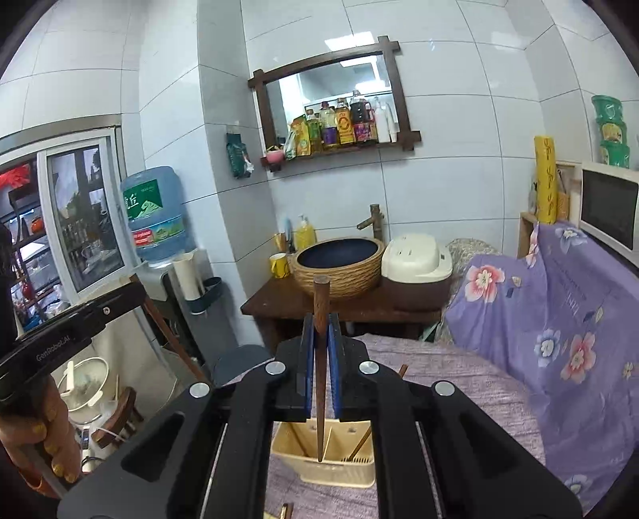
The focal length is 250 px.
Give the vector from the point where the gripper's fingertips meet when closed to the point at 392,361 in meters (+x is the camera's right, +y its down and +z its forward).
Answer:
(0.184, 0.230, 0.441)

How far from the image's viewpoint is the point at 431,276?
67.5cm

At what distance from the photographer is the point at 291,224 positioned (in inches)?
51.85

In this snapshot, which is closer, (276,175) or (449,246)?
(449,246)

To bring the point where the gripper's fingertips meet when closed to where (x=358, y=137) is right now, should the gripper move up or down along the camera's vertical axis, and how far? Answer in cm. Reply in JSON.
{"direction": "up", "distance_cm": 53.6}

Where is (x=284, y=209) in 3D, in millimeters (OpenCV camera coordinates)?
(-193, -261, 1297)

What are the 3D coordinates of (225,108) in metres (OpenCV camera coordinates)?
(-0.434, -0.683, 0.911)

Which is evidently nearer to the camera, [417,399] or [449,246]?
[417,399]

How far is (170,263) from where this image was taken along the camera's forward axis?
87.6 cm

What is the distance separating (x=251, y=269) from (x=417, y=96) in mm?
1116

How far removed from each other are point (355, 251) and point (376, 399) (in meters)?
1.051

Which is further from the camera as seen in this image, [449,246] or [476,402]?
[449,246]

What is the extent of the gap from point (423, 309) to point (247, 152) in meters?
0.966

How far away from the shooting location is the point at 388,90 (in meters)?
0.908

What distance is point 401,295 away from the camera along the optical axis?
2.427ft

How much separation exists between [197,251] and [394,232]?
928 mm

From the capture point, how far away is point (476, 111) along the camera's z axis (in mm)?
799

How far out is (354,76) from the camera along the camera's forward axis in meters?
0.923

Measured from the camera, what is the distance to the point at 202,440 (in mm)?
51

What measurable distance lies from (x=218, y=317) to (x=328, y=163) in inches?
36.09

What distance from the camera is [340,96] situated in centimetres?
99.0

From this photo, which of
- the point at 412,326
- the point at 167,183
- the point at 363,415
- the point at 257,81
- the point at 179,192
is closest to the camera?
the point at 363,415

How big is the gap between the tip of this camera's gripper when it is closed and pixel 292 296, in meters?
0.918

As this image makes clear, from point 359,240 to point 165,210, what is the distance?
2.818 feet

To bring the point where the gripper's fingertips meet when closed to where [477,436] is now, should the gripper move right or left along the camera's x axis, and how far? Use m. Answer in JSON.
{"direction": "right", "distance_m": 0.045}

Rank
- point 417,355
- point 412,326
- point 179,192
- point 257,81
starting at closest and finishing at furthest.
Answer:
point 417,355, point 412,326, point 179,192, point 257,81

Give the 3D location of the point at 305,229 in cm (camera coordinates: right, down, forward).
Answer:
(-7.2, -14.3, 123.1)
